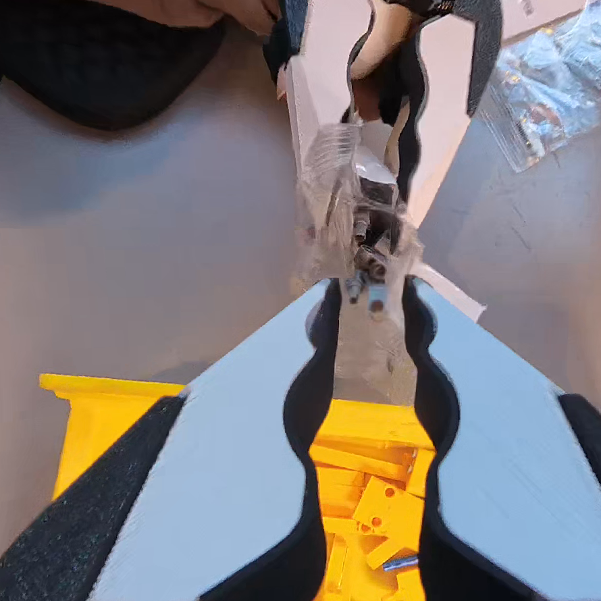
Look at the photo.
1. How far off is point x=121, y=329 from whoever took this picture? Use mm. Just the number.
331
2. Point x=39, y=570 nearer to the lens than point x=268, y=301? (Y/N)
Y.
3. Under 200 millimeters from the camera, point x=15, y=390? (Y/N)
N.
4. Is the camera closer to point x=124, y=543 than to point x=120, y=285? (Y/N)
Y.
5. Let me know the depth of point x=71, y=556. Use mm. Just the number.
71
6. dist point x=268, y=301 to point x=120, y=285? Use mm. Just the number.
87
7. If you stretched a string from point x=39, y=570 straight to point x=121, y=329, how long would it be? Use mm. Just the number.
271
